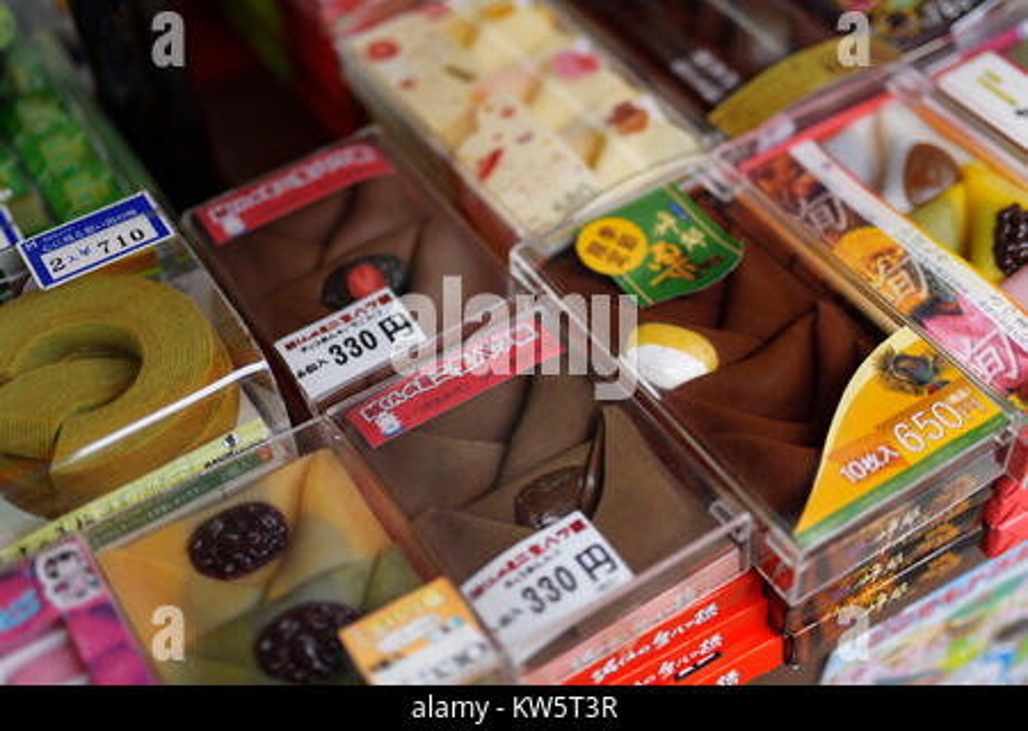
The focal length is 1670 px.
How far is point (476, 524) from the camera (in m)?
0.495
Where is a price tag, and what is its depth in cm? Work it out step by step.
Position in the image: (544, 583)
Edge pixels: (485, 622), (608, 544)
Size in the image = √((608 − 485)² + (622 − 544)²) = 146 px
Actual size ≈ 4.2 cm
Distance from the camera = focal length × actual size / size in the image = 1670 × 4.2 / 146 = 48.0 cm
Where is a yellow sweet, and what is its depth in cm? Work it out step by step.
Position in the image: (277, 581)
Edge pixels: (117, 595), (380, 524)
Size in the image = √((380 − 117)² + (595 − 524)²) = 272 px
Actual size ≈ 7.9 cm
Distance from the camera = focal length × actual size / size in the image = 1670 × 7.9 / 272 = 48.5 cm
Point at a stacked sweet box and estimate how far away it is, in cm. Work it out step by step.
Position in the image: (782, 387)
Edge pixels: (595, 204), (951, 547)
Size in the image = √((951 − 595)² + (547 − 204)²) = 494 px
Actual size ≈ 15.6 cm
Distance from the camera = focal length × actual size / size in the image = 1670 × 15.6 / 494 = 52.7 cm
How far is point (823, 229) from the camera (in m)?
0.569
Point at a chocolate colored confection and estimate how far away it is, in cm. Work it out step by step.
Position in the image: (521, 462)
Edge pixels: (366, 458), (704, 508)
Size in the image = √((704 − 366)² + (508 − 458)²) = 342 px
Actual size ≈ 10.4 cm
Distance from the camera = focal length × actual size / size in the image = 1670 × 10.4 / 342 = 50.8 cm
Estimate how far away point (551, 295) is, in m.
0.557
